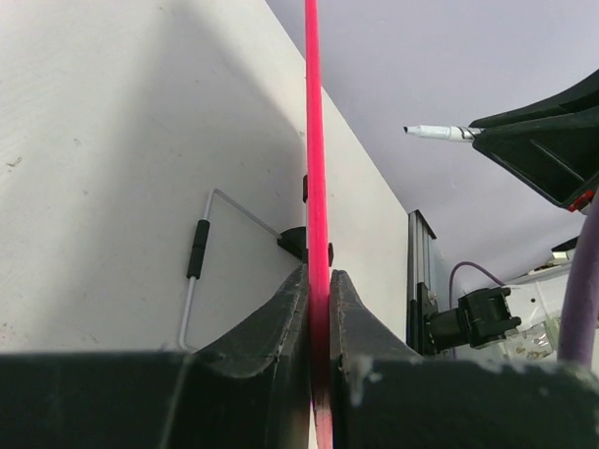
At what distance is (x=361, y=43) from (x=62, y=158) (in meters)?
0.573

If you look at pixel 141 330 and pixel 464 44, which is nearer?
pixel 141 330

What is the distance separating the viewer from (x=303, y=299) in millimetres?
111

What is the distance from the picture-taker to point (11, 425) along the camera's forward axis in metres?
0.033

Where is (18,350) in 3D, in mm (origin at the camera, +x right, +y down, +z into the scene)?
(-147, 66, 235)

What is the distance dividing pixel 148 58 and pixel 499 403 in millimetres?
436

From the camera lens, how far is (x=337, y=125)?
28.87 inches

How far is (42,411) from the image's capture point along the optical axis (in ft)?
0.108

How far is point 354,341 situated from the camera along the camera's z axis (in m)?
0.081

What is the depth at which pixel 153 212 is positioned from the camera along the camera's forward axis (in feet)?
1.119

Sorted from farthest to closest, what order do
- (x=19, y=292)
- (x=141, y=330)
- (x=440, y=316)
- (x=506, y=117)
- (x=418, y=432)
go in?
(x=440, y=316) → (x=141, y=330) → (x=506, y=117) → (x=19, y=292) → (x=418, y=432)

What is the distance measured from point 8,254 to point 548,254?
1037 mm

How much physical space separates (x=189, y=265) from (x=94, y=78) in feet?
0.534

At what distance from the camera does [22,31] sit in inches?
12.13

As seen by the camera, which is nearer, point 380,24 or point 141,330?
point 141,330

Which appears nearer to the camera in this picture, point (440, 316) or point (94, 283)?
point (94, 283)

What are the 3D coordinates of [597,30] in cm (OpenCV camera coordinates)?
(48.3, -31.5, 64.4)

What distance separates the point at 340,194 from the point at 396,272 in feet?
0.582

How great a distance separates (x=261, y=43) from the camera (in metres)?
0.607

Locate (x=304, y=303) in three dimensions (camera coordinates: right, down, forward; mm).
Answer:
(2, 20, 109)

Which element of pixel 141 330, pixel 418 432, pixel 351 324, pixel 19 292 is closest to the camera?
pixel 418 432

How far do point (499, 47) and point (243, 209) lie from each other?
1.798 ft

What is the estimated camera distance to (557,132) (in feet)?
0.843
